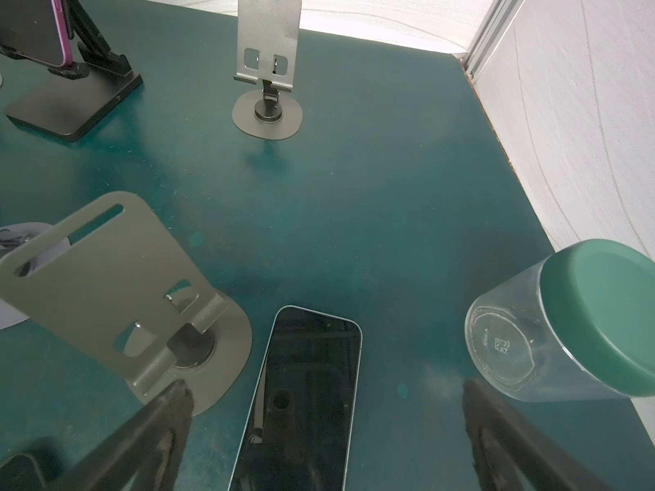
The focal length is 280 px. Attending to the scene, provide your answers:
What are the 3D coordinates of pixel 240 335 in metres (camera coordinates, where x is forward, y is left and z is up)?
(0.216, 0.067, -0.065)

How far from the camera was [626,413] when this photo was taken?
246 mm

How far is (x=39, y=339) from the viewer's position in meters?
0.192

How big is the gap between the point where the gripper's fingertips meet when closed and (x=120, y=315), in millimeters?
106

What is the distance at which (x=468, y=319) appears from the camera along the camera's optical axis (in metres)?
0.248

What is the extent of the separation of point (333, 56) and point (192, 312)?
16.68 inches

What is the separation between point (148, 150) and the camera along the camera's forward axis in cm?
28.1

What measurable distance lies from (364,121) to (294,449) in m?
0.342

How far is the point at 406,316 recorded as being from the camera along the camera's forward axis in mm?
250

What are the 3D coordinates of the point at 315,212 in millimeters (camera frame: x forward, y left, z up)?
(284, 11, 33)

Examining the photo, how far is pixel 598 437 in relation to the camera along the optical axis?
0.763 ft

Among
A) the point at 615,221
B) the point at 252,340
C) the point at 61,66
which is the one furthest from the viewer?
the point at 615,221

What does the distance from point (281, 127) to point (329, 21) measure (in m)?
0.268

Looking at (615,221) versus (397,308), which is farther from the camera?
(615,221)

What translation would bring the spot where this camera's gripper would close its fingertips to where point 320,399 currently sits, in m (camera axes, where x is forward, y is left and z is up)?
(0.108, 0.003, -0.057)

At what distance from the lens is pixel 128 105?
0.998 ft

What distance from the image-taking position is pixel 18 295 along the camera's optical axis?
104 mm

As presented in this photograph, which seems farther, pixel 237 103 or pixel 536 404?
pixel 237 103

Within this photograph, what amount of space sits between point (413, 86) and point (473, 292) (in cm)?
31.7

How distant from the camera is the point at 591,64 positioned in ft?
1.126

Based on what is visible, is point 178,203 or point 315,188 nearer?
point 178,203

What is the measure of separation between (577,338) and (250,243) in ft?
0.773

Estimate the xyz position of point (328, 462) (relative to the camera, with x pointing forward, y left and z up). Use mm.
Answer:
(188, -1, -135)

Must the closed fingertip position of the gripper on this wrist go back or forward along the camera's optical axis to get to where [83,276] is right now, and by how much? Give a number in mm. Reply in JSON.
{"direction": "forward", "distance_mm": 22}

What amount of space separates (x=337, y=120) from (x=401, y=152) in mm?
91

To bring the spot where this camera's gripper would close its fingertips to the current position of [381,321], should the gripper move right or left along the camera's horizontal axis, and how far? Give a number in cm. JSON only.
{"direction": "right", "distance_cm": 4.9}

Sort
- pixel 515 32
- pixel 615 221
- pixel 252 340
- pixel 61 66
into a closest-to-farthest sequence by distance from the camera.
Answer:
pixel 252 340
pixel 61 66
pixel 615 221
pixel 515 32
